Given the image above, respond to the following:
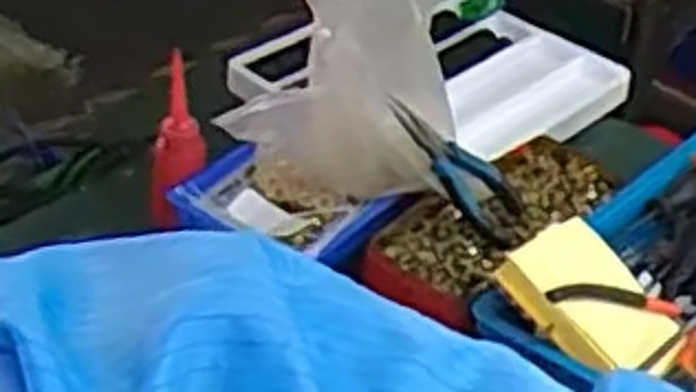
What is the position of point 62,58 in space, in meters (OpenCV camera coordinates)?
(-0.394, -0.190, 1.744)

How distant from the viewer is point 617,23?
2.40 metres

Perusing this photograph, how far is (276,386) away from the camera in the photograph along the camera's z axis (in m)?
0.25

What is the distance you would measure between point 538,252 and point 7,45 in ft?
3.24

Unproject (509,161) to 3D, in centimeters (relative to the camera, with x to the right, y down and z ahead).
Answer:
(14.5, -3.1, 112.6)

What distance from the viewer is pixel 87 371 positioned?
0.25 metres

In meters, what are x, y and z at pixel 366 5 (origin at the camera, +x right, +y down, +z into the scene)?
(0.014, -0.139, 0.917)

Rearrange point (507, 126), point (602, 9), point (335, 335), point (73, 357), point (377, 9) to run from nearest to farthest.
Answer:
1. point (73, 357)
2. point (335, 335)
3. point (377, 9)
4. point (507, 126)
5. point (602, 9)

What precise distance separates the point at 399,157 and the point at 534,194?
0.504 feet

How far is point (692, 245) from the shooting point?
1.03 meters

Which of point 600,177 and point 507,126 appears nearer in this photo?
point 600,177

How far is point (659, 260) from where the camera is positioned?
1043 mm

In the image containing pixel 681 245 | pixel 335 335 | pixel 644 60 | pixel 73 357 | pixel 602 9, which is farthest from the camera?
pixel 602 9

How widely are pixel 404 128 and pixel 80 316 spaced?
76.2 centimetres

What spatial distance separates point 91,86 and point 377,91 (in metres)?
0.89

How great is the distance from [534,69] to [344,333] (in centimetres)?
103.3

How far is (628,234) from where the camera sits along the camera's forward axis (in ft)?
3.44

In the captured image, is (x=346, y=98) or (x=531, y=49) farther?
(x=531, y=49)

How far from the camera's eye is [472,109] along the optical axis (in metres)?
1.26

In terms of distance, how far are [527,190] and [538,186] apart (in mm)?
11

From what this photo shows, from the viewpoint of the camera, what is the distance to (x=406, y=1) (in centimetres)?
95.2

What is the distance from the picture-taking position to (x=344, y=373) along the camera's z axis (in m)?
0.28

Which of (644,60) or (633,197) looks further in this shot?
(644,60)
